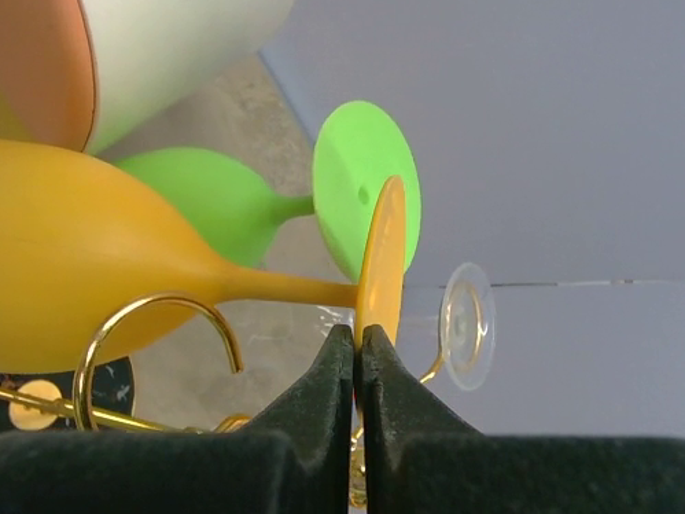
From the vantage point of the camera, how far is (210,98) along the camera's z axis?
0.551 metres

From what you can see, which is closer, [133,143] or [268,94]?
[133,143]

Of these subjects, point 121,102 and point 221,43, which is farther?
point 221,43

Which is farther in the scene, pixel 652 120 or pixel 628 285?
pixel 628 285

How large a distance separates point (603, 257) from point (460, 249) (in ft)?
0.595

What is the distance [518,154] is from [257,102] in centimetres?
29.5

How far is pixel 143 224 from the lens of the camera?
0.168 metres

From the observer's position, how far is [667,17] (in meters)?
0.444

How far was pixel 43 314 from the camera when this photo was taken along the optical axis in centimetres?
15.8

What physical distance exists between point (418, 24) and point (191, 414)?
0.437m

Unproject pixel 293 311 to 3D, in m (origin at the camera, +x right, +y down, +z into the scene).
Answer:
(-0.057, 0.063, 0.631)

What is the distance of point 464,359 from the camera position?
290 millimetres

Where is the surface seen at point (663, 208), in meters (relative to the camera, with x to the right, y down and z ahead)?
(0.349, -0.053, 0.570)

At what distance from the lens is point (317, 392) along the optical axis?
0.306 feet

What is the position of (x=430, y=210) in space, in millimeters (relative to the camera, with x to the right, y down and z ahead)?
(116, -60, 708)

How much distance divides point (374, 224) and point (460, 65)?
44.9 centimetres

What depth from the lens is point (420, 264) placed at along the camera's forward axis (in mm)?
790

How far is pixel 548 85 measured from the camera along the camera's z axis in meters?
0.526

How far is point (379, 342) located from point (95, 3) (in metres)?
0.168

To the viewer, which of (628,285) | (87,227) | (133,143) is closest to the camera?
(87,227)

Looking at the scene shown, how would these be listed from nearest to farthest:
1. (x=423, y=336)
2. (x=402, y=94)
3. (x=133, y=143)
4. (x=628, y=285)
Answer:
1. (x=133, y=143)
2. (x=402, y=94)
3. (x=628, y=285)
4. (x=423, y=336)

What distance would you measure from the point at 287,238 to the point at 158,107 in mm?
358

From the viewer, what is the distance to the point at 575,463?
0.032 m
